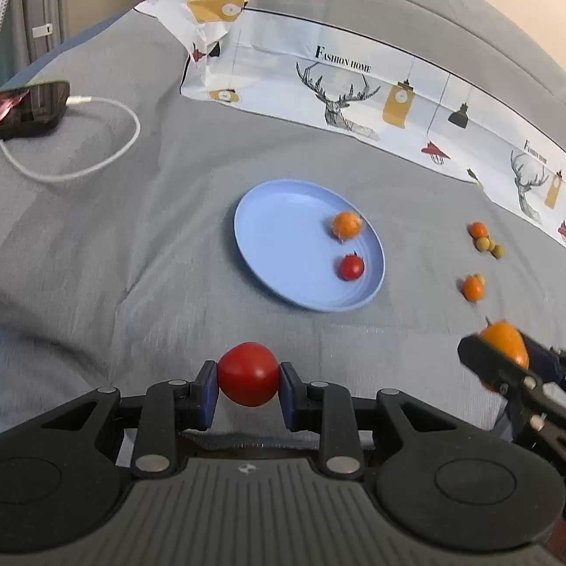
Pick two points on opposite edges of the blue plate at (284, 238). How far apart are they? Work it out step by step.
True size ≈ 19.7 cm
Edge pixels: (243, 197), (375, 293)
Apparent size = √((375 − 243)² + (293 − 197)²) = 163 px
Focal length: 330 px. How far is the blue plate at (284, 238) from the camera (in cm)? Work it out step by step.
Distance = focal length × true size / apparent size = 330 × 19.7 / 163 = 39.9 cm
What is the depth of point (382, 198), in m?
0.491
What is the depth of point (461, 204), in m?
0.546
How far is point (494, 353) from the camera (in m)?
0.125
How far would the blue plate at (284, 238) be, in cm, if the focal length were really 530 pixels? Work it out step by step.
Distance = focal length × true size / apparent size = 530 × 19.7 / 163 = 64.1 cm
